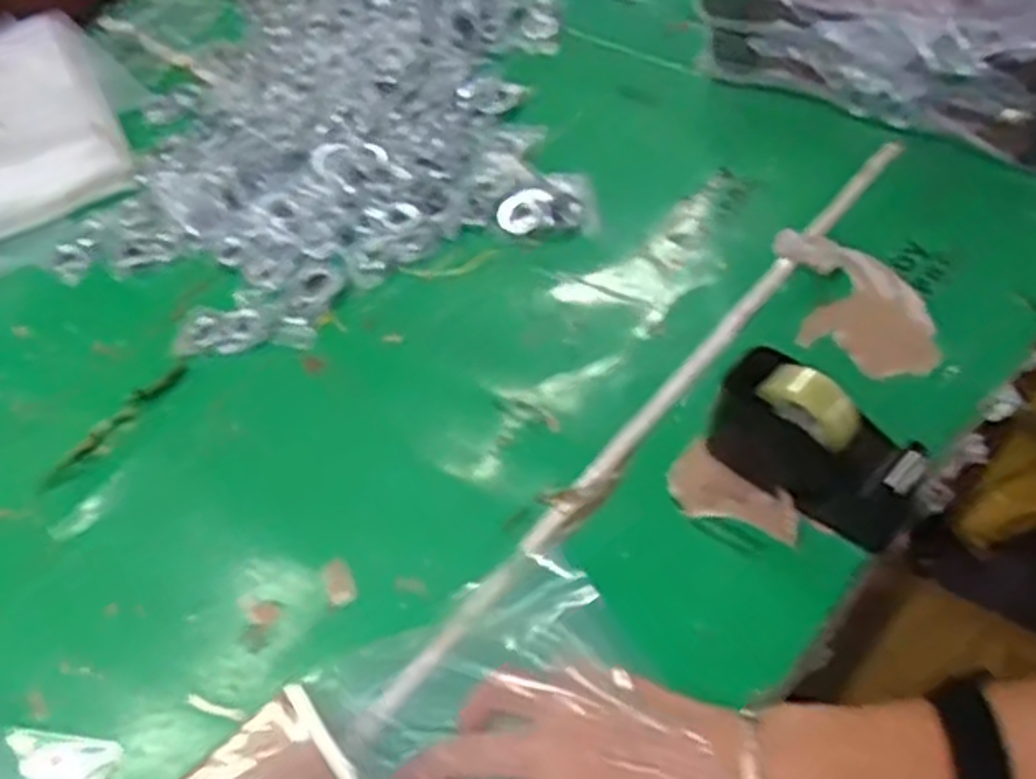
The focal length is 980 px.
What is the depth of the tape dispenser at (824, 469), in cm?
53.7
